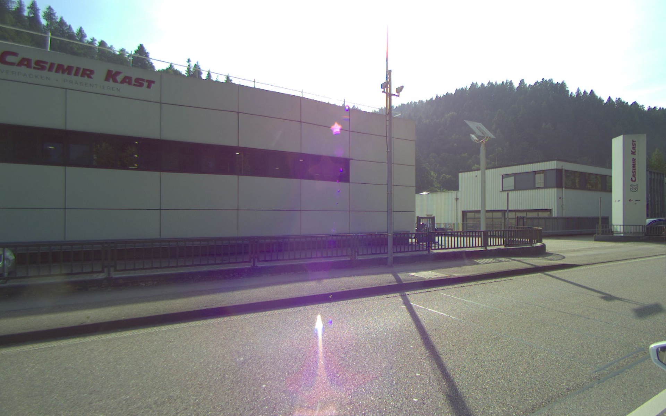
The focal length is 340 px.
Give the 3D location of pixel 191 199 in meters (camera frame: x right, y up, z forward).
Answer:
(-5.95, 0.44, 14.11)

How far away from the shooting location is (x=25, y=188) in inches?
456

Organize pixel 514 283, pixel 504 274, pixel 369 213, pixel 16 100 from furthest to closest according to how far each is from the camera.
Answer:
pixel 369 213 → pixel 16 100 → pixel 504 274 → pixel 514 283

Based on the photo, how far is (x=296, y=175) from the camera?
16312 millimetres

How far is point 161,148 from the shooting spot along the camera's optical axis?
1383 centimetres

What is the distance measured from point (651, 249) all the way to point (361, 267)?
13520mm

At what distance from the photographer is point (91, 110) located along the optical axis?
12.5 metres

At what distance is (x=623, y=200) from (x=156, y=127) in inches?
1011

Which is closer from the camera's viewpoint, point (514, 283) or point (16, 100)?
point (514, 283)

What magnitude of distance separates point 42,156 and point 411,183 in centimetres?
1712

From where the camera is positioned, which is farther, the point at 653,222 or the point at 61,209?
the point at 653,222

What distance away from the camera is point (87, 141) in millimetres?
12557

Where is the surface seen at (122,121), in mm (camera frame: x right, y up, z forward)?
(-8091, 3250, 12968)

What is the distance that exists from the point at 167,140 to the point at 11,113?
471 centimetres

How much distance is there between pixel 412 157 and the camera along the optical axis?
20.6m

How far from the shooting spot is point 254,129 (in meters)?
15.3

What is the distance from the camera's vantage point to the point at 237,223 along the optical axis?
14.9m

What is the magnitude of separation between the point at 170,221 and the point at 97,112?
15.0ft

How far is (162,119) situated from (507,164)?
30.2 metres

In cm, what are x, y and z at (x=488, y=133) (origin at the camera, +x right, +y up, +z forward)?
(581, 281, 1299)

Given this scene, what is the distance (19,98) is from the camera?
11515 mm

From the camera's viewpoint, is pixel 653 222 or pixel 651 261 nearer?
pixel 651 261

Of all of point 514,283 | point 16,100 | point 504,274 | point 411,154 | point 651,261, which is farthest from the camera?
point 411,154
